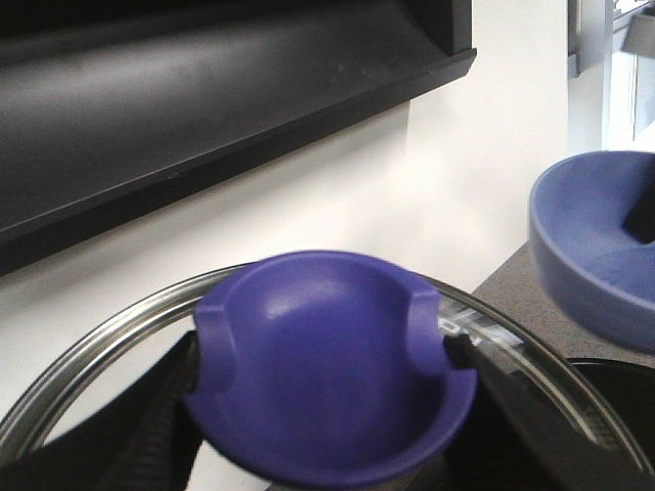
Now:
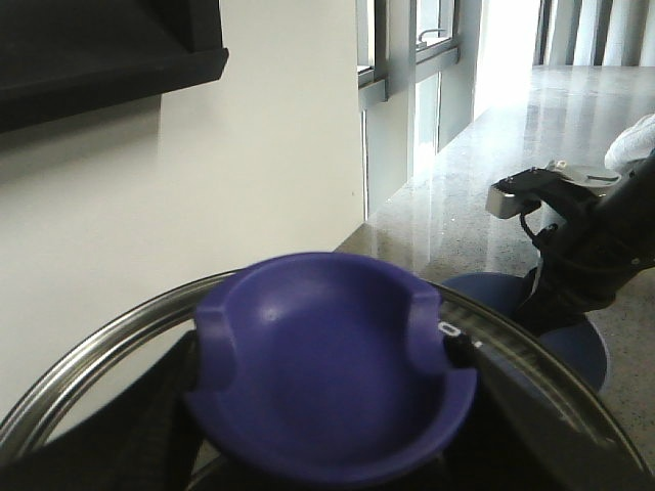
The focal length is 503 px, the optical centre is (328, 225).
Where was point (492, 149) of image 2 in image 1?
out of view
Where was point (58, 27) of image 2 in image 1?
[364, 49]
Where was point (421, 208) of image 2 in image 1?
hidden
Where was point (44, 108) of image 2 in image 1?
[361, 112]
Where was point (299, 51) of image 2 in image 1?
[516, 39]
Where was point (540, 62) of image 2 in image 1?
out of view
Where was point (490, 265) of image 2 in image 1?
out of view
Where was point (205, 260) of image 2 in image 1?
[436, 232]
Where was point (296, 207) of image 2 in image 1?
[507, 186]
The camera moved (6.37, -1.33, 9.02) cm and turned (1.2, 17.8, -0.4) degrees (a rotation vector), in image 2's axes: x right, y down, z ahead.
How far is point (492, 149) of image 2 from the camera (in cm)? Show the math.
Same point in image 1: out of view, so can't triangulate
Estimated depth ≈ 116.1 cm
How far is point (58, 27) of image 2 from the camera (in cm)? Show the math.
Same point in image 1: (364, 49)
Lens distortion: small
With the camera's turn undone = (364, 49) rotated by (-1.2, -17.8, 0.4) degrees = (207, 56)
Parallax in x = 207 - 58 = 149 px
Pixels from centre = 207 - 328 = -121 px
Depth = (focal length * move right - pixels from centre * move ahead) / parallax = (503 * 6.37 - (-121) * 9.02) / 149 = (3204.11 - (-1091.42)) / 149 = 4295.53 / 149 = 28.8 cm
